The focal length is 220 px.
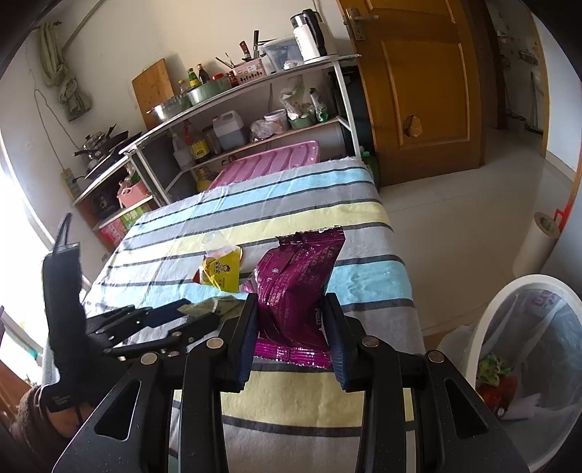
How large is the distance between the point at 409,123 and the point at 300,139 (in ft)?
2.012

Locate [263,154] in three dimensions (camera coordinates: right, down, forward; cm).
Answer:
(-14.4, -50.0, 116.2)

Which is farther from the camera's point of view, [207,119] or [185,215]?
[207,119]

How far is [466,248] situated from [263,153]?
43.75 inches

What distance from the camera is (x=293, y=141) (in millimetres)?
1175

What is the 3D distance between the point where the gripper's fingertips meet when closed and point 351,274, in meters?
0.096

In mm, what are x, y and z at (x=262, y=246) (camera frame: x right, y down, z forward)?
(-34, 2, 277)

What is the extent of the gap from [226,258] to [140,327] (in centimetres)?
12.2

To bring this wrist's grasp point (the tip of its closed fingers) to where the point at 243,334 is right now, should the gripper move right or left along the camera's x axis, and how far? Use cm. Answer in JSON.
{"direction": "left", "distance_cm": 1.9}

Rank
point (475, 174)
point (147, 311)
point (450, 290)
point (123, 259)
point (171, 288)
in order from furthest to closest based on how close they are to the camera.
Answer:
point (475, 174) > point (450, 290) > point (123, 259) > point (171, 288) > point (147, 311)

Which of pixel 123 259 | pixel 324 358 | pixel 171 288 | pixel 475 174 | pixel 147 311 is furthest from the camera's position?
pixel 475 174

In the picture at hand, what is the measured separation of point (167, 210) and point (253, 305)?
0.484m

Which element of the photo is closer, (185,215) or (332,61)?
(185,215)

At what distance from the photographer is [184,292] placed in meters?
0.261

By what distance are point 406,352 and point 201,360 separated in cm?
14.4

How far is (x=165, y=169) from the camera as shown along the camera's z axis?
1.083m

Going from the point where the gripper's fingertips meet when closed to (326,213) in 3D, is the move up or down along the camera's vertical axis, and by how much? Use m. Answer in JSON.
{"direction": "up", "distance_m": 0.078}

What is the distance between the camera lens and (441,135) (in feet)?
3.018

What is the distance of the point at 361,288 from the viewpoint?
0.191 meters

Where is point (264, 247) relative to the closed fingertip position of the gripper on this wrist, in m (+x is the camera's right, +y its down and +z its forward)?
(-0.031, -0.034, 0.145)

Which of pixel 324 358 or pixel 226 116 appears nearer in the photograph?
pixel 324 358

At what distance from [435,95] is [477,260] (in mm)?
833

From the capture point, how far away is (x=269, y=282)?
10.8 centimetres

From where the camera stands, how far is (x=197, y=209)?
0.424m

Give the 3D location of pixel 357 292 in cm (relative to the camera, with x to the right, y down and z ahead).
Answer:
(6.0, 4.2, 19.0)

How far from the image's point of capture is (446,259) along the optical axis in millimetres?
726

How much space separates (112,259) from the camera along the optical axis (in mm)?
416
